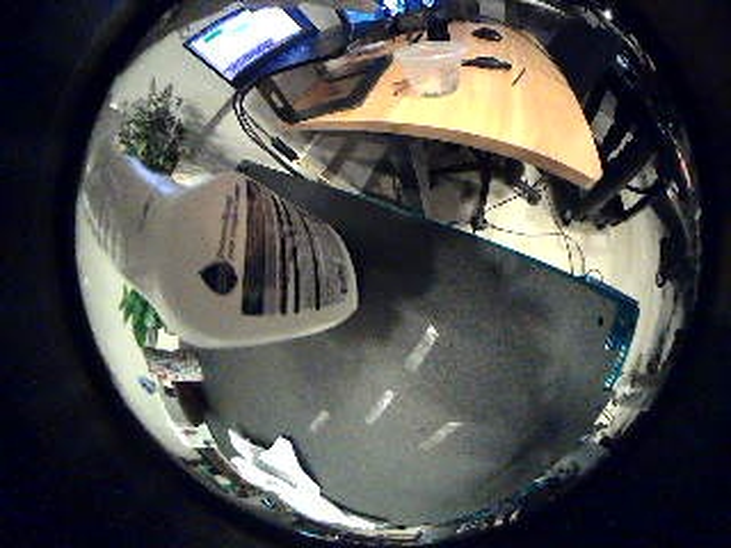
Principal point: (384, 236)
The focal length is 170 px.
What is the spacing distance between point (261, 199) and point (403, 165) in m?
0.435

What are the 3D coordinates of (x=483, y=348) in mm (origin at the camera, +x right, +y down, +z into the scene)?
(75, 93, 108)

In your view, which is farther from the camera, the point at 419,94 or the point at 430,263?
the point at 419,94

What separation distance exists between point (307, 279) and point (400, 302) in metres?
0.082

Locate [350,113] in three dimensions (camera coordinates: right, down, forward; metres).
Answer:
(-0.075, -0.232, 0.290)

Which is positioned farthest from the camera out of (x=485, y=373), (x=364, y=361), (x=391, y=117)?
(x=391, y=117)

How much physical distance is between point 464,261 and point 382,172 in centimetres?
109.3

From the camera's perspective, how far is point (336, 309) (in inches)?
4.64

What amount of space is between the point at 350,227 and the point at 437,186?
95.8 centimetres

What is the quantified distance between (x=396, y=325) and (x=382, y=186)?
3.493 ft

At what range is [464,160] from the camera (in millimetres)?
1010

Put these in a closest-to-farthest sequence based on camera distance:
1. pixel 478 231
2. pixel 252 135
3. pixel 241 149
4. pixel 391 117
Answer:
1. pixel 391 117
2. pixel 252 135
3. pixel 241 149
4. pixel 478 231

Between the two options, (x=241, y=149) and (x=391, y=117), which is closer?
(x=391, y=117)

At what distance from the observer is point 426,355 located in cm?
11.9

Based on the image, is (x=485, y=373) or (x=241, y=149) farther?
(x=241, y=149)

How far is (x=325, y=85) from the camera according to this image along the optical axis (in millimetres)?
405

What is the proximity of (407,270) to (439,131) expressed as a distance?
0.649 feet

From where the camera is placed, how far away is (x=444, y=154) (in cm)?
106.3

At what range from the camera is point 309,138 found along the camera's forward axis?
596 mm

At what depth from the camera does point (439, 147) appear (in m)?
1.083

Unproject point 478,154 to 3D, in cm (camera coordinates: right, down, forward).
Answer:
(51.0, -43.9, 85.6)

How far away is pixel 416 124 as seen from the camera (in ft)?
0.742

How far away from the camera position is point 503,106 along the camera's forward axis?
0.643ft
